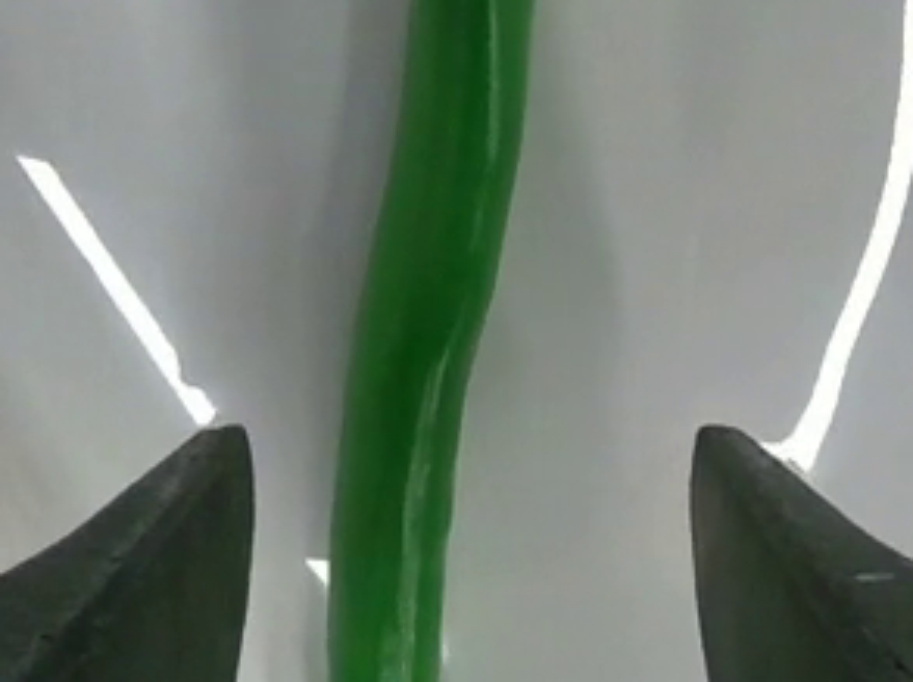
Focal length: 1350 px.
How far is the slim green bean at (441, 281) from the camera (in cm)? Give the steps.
Physical span: about 1.6 cm
Endpoints: (367, 275), (494, 286)
Span in the image = sqrt((494 - 367)^2 + (286 - 275)^2) = 127 px
Depth = focal length * physical span / span in the image = 1350 * 1.6 / 127 = 17.0 cm
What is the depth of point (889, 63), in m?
0.164
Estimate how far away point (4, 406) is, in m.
0.177
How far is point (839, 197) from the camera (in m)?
0.170
